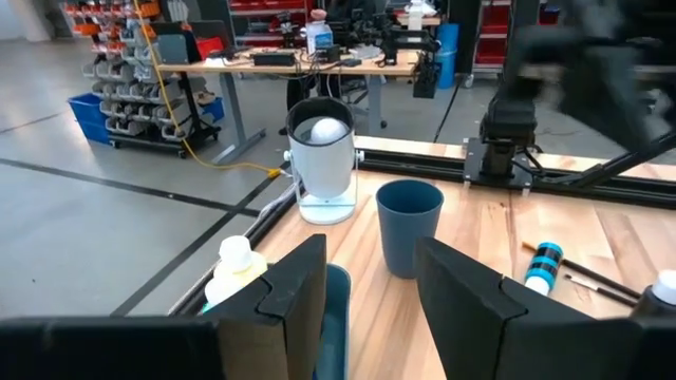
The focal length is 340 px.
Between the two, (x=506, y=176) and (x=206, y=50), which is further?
(x=206, y=50)

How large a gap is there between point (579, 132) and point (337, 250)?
3115 millimetres

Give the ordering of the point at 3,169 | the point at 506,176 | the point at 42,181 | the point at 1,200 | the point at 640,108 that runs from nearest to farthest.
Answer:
1. the point at 640,108
2. the point at 506,176
3. the point at 1,200
4. the point at 42,181
5. the point at 3,169

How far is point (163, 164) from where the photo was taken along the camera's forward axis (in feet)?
9.139

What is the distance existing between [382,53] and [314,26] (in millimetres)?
515

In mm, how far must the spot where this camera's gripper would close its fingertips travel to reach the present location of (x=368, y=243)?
448

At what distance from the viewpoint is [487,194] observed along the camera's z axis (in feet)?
2.121

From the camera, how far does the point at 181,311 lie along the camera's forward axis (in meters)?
0.438

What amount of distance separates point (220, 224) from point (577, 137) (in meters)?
2.825

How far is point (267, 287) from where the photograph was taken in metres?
0.071

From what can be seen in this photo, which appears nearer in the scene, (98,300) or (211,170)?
(98,300)

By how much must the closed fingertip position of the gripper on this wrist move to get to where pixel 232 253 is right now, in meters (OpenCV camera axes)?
(-0.106, 0.035, 0.195)

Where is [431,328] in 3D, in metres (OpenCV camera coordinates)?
(0.024, 0.037, 0.092)

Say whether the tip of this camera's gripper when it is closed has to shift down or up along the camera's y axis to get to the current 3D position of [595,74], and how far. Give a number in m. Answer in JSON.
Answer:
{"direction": "up", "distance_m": 0.103}

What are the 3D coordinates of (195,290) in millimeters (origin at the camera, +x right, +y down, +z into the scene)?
(-197, 133, 462)

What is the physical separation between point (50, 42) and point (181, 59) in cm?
522.4

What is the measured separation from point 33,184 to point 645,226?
3.511 metres

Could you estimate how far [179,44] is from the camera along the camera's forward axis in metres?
2.286

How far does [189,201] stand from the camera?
2282 millimetres

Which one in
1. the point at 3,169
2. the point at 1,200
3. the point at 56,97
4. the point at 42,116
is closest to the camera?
the point at 1,200

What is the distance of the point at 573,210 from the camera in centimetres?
58.9

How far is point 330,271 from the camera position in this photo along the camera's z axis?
39.2 cm

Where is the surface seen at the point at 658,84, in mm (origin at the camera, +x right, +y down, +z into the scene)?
(240, -82, 255)

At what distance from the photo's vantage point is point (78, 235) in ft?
6.567

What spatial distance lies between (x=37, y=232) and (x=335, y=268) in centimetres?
248.0

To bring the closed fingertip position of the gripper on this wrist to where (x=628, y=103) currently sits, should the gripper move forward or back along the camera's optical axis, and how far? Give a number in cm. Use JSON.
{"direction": "forward", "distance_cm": 11.9}
